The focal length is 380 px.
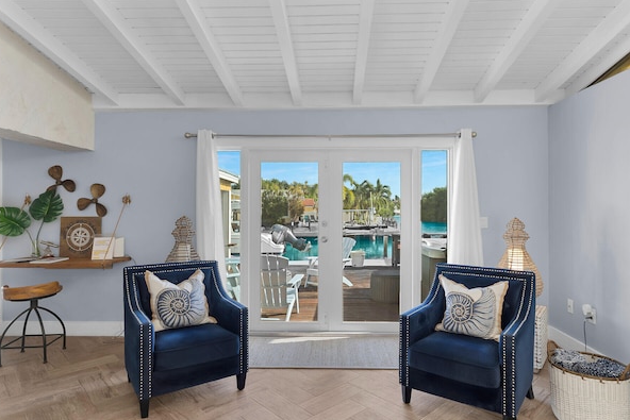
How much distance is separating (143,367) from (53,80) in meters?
2.51

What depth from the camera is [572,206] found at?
334 centimetres

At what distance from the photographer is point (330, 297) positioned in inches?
153

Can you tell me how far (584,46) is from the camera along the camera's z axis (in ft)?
9.35

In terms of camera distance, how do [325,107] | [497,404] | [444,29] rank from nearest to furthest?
[497,404] → [444,29] → [325,107]

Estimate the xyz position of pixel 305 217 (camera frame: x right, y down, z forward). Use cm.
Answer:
(-9, 8, 386)

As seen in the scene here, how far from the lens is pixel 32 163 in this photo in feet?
12.7

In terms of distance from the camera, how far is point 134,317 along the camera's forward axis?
2502 millimetres

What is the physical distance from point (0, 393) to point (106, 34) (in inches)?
105

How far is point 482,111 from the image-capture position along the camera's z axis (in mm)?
3750

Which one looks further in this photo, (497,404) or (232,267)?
(232,267)

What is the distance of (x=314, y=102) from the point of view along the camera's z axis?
373 centimetres

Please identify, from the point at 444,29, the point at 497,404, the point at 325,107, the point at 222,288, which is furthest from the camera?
the point at 325,107

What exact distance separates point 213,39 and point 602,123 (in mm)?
3084

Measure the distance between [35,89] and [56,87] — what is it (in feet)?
0.88

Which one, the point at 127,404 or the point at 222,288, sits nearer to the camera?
the point at 127,404

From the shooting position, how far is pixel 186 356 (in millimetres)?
2454

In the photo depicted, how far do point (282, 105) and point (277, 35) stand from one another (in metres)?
1.04

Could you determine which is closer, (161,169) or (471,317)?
(471,317)

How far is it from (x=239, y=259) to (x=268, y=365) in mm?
1181

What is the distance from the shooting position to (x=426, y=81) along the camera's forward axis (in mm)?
3242

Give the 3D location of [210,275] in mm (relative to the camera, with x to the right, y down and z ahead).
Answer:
(-833, 526, 3047)

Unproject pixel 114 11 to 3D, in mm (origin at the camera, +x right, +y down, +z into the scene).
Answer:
(-1290, -1281, 2463)
